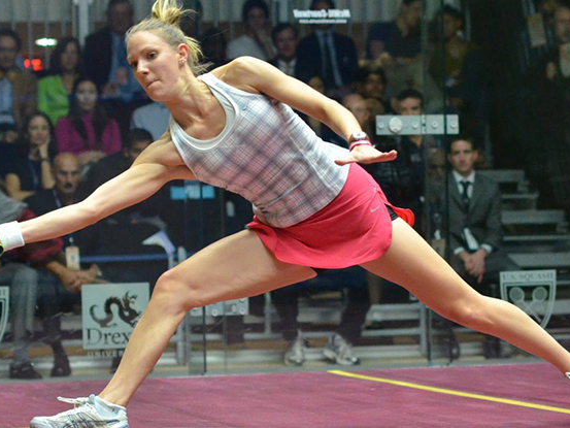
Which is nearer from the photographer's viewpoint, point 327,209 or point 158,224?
point 327,209

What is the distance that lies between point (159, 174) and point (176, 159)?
0.27ft

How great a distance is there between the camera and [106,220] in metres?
7.11

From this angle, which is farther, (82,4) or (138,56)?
(82,4)

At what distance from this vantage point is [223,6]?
280 inches

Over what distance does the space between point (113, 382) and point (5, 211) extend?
3078 millimetres

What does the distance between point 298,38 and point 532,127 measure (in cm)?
162

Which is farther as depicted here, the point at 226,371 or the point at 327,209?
the point at 226,371

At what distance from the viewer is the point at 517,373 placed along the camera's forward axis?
6786 millimetres

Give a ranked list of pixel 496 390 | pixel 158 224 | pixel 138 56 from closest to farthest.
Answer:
1. pixel 138 56
2. pixel 496 390
3. pixel 158 224

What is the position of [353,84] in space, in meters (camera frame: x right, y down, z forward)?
(0.42, -0.79, 7.27)

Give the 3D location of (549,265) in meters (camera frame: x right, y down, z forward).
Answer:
(1.70, 0.33, 7.67)

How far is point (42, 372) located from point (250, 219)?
1.54 meters

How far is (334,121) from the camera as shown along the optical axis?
155 inches

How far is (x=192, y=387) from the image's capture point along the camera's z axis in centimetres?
646

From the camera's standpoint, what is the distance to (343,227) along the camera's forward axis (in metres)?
4.30

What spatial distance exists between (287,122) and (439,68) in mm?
3343

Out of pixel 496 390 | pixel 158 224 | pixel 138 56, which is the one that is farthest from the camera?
pixel 158 224

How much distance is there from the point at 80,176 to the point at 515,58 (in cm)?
283

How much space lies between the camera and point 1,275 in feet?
22.8

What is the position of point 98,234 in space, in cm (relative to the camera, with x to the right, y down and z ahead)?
(-112, 12, 709)

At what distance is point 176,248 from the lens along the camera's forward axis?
23.4 ft

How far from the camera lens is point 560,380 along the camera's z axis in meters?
6.37
